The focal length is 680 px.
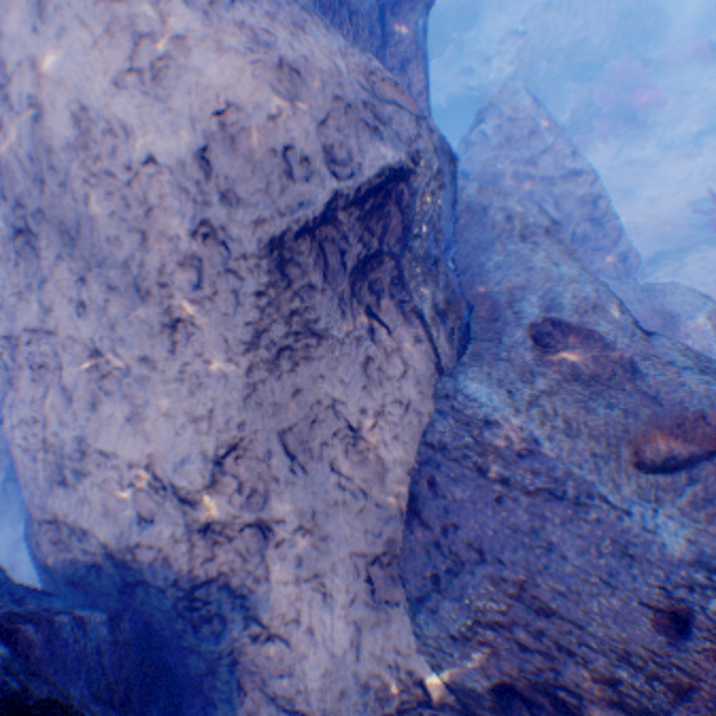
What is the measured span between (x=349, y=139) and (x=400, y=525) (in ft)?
9.06

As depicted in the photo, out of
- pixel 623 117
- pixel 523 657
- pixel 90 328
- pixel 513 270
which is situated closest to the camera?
pixel 523 657

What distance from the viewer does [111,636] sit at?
14.6ft

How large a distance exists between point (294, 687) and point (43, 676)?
8.64ft

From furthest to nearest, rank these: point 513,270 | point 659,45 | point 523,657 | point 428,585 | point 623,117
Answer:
point 659,45 → point 623,117 → point 513,270 → point 428,585 → point 523,657

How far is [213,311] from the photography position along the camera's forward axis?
15.5ft

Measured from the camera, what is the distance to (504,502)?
4389 millimetres

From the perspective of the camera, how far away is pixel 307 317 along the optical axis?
4.80 metres

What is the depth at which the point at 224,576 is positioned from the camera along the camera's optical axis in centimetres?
497

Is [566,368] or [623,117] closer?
[566,368]

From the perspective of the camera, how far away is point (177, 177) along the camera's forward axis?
4.62 m

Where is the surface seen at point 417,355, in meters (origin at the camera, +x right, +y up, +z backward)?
(0.43, 0.01, -5.01)

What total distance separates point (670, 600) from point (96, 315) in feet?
13.5

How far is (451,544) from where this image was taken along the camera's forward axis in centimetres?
453

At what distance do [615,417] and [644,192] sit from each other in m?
12.6

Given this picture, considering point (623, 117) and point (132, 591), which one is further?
point (623, 117)

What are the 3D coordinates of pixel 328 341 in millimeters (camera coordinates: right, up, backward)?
(-217, 120, -4821)

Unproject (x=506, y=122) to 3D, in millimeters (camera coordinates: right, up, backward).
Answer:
(2473, 3941, -11397)

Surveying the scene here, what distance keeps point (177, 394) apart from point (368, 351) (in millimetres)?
1392

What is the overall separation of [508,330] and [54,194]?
11.7ft

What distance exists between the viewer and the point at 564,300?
566cm

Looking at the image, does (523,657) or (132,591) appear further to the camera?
(132,591)

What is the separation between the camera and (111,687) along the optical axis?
4158 mm
